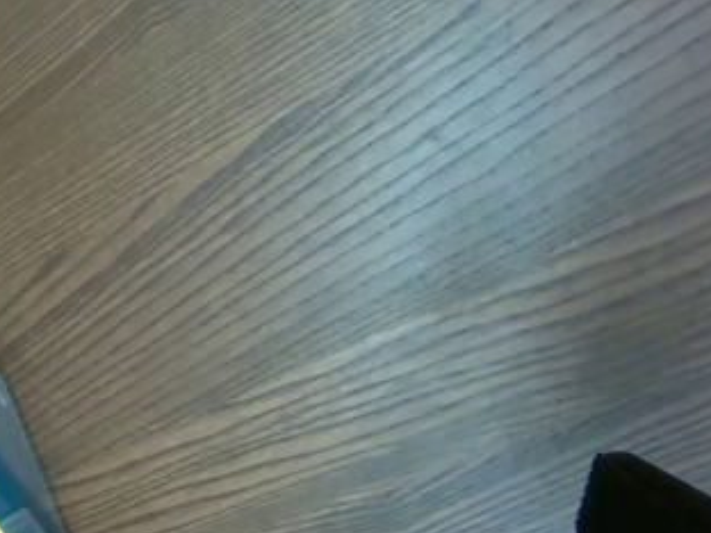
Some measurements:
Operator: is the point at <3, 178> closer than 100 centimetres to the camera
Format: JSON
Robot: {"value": true}
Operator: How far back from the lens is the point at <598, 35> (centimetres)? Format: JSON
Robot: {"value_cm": 35.1}
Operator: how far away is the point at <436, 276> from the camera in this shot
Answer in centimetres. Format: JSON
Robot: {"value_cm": 37.6}
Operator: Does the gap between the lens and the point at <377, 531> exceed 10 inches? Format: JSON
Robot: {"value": true}
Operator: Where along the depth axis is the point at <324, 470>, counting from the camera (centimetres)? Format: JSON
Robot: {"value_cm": 39.8}
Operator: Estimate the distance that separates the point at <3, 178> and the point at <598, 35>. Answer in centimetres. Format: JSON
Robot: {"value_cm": 33.5}
